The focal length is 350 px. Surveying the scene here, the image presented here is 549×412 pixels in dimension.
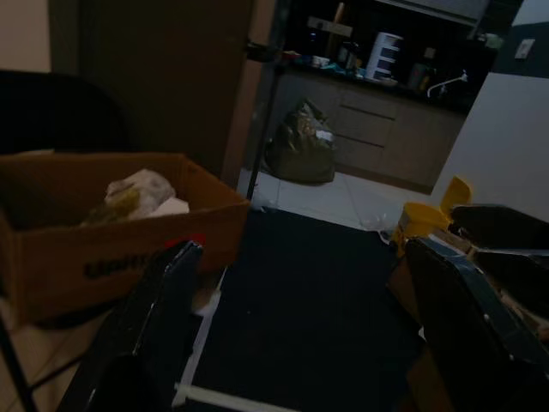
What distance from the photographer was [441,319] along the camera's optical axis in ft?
0.281

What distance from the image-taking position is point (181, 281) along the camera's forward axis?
90 millimetres

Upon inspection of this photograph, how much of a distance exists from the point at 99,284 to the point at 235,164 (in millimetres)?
561

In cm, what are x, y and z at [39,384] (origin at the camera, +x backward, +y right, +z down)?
(-71.1, -49.4, 37.2)

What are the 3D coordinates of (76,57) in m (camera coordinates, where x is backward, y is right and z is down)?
(-0.970, -0.569, -0.411)

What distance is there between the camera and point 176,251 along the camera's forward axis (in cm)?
9.7

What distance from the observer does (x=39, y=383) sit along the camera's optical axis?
0.712 m

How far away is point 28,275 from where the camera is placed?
51.7 centimetres

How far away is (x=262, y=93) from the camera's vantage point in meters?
1.119

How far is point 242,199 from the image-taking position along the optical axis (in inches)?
32.35

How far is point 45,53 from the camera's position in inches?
34.38

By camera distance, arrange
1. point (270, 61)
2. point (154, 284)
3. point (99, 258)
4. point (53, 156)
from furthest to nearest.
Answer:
point (270, 61) → point (53, 156) → point (99, 258) → point (154, 284)

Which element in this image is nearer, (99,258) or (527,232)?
(527,232)

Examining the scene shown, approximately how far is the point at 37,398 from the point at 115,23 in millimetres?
966

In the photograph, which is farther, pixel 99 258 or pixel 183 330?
pixel 99 258

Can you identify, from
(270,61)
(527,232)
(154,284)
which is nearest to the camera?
(154,284)

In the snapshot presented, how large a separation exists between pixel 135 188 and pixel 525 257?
0.712 meters

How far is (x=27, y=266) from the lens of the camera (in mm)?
508

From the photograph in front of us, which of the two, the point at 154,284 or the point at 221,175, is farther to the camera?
the point at 221,175

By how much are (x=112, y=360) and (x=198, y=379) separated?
1015 mm

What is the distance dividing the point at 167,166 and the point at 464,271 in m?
0.924

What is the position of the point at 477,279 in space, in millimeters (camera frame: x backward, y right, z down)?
(-80, 45, 17)

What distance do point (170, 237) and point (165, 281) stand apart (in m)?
0.610
